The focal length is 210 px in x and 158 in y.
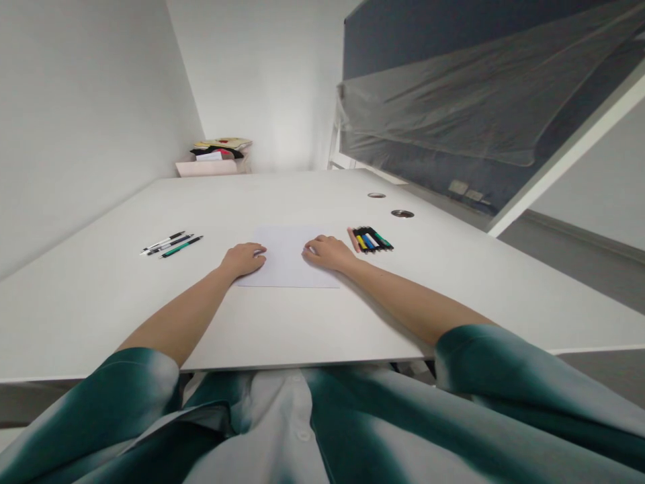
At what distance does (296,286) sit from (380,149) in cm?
126.1

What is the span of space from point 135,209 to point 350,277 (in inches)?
33.26

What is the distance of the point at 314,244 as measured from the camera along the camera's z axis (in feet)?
1.688

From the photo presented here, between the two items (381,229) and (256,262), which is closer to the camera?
(256,262)

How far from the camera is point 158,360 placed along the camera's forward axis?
0.688ft

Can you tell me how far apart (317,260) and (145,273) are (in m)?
0.386

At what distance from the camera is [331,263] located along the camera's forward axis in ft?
1.475

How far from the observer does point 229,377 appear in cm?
31.3

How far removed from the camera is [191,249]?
0.497 metres

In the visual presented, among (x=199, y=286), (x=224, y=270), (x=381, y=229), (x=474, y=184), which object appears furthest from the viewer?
(x=474, y=184)

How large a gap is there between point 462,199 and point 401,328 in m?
0.772

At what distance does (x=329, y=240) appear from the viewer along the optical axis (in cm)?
51.7

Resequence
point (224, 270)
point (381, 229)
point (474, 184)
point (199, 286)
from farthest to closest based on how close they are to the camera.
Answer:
point (474, 184) > point (381, 229) > point (224, 270) > point (199, 286)

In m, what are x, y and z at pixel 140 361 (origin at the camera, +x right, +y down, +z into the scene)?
(-0.207, 0.183, 0.197)

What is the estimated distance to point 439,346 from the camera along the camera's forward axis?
319 mm

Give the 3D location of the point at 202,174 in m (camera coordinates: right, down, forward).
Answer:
(-0.858, -0.646, 1.355)

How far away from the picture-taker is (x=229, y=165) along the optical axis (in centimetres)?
138.0

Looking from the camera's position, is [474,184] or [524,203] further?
[474,184]

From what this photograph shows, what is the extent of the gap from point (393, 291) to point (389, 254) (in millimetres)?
190

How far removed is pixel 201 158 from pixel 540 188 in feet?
6.172

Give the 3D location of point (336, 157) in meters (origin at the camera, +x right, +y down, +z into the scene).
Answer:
(0.103, -0.998, 1.951)

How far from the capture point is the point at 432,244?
602 mm

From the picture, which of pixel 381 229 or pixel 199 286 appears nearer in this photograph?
pixel 199 286
